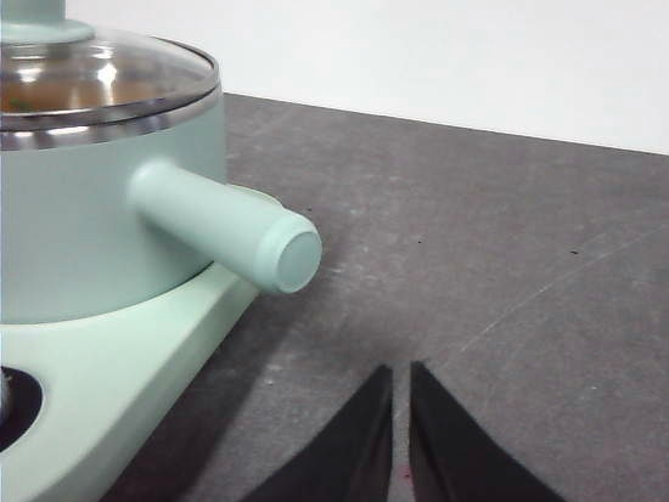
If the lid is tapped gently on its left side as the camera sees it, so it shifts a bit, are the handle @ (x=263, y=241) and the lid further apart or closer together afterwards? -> Closer together
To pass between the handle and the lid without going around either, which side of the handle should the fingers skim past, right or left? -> Left
